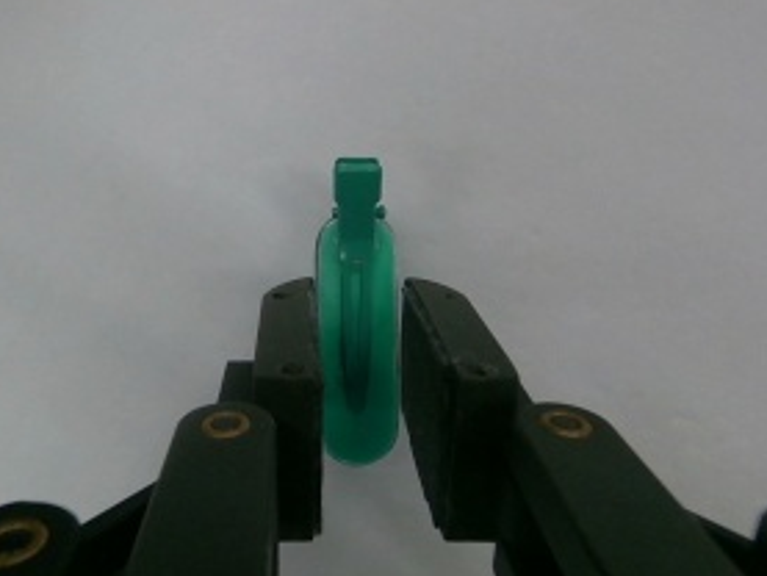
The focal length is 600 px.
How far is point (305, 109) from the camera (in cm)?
12.8
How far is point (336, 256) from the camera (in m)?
0.096
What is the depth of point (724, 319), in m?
0.118
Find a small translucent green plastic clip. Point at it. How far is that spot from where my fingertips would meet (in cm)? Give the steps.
Where the fingertips would meet: pixel (359, 333), depth: about 11.2 cm
Small translucent green plastic clip: pixel (355, 239), depth: about 9.5 cm
Ahead = object depth - fingertip depth = 9.5 - 11.2 = -1.7 cm
Right of the fingertips: about -0.2 cm
Down from the fingertips: about -1.6 cm
Distance = sqrt(ahead^2 + right^2 + down^2) = sqrt((-1.7)^2 + (-0.2)^2 + (-1.6)^2) = 2.3 cm
